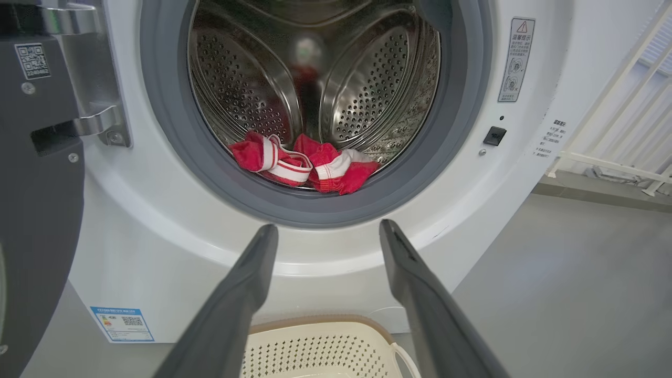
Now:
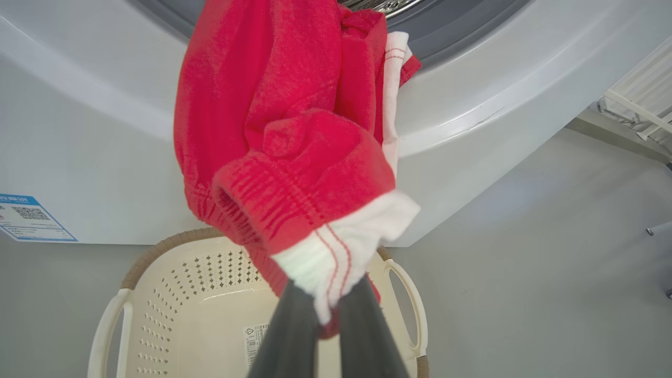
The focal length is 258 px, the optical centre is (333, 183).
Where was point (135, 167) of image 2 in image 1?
[212, 285]
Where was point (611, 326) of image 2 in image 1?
out of view
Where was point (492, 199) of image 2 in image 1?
[501, 278]
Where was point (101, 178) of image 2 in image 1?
[188, 293]
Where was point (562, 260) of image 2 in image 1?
[584, 335]
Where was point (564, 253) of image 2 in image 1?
[585, 327]
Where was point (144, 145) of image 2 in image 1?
[221, 271]
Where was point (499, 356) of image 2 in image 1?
out of view
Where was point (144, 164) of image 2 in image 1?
[218, 282]
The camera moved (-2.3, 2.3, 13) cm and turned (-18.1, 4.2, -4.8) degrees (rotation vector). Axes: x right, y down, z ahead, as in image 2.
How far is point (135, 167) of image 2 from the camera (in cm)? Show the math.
Match in image 1: (212, 285)
Lens distortion: small
Without the rotation = (212, 285) rotated by (18.1, -4.2, 4.8) degrees = (192, 190)
Disparity in x = 192 - 135 = 57 px
Pixels from centre = 192 - 333 = -141 px
Depth = (focal length × move right - pixels from centre × move ahead) / disparity = (258 × (-2.3) - (-141) × 13) / 57 = (-593.4 - (-1833)) / 57 = 1239.6 / 57 = 21.7 cm
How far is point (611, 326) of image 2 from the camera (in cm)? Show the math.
Match in image 1: out of view, so can't triangulate
Depth by eye ≈ 57.6 cm
